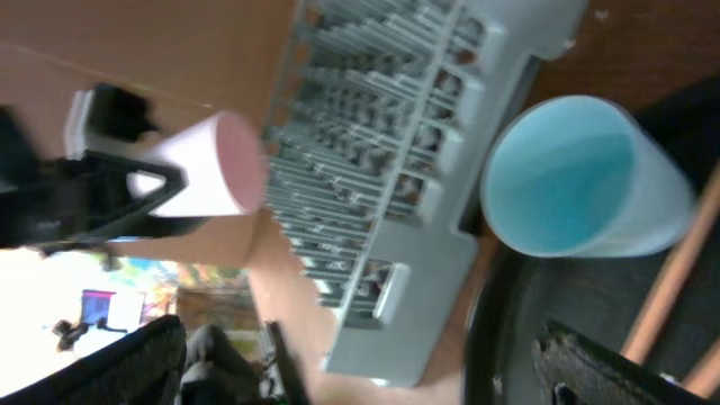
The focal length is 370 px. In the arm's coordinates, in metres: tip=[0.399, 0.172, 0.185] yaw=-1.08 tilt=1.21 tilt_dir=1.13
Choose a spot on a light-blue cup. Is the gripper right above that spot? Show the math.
Light-blue cup: pixel (585, 179)
Where the gripper would land: (670, 351)
Offset right in the picture ≈ -0.009 m
Offset up in the picture ≈ 0.099 m
Picture right, in the arm's axes = (cos(yaw), sin(yaw)) = (cos(-1.08), sin(-1.08)) = (0.471, -0.882)
Picture up, in the arm's axes = (-sin(yaw), cos(yaw)) = (0.882, 0.471)
Move = offset right × picture right + offset up × picture up = -0.009 × (0.471, -0.882) + 0.099 × (0.882, 0.471) = (0.083, 0.055) m
New position = tip + move = (0.399, 0.172) + (0.083, 0.055) = (0.482, 0.227) m
Distance to move = √(0.083² + 0.055²) = 0.100 m
Lined up (within 0.02 m)? 0.100 ≥ 0.02, so no
